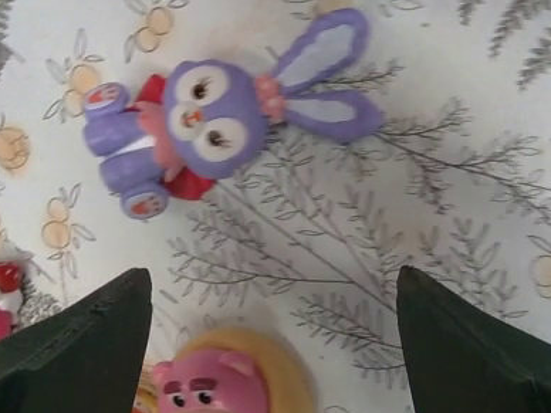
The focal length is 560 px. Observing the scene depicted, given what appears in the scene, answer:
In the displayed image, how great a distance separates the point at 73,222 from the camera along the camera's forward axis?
0.21 m

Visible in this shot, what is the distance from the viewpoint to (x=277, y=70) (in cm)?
17.2

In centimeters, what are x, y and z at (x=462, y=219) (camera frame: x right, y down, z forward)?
(5.8, 0.4, 17.3)

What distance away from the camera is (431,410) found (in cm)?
11.4

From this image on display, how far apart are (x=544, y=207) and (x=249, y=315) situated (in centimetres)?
10.3

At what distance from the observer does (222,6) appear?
186 mm

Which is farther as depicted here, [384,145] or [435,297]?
[384,145]

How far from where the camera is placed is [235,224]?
7.70 inches

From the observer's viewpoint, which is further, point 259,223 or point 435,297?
point 259,223

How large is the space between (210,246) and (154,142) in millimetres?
48

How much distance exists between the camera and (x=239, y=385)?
17.2 centimetres

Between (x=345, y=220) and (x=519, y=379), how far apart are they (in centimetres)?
11.1

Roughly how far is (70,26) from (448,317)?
6.67 inches

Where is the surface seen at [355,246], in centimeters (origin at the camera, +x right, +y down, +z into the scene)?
(2.7, 1.3, 18.4)

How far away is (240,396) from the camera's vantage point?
0.560ft

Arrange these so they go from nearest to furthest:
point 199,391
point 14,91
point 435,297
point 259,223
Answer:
point 435,297
point 199,391
point 259,223
point 14,91

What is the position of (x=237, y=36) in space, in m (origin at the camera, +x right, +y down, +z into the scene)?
(-0.012, -0.057, 0.185)

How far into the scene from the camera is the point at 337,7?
175 mm

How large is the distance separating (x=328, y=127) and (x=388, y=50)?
0.03 metres

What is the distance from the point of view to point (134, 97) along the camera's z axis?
199 mm

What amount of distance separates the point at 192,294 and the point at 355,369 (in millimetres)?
64

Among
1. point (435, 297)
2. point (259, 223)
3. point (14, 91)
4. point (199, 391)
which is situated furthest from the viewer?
point (14, 91)

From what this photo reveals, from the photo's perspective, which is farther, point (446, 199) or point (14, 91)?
point (14, 91)
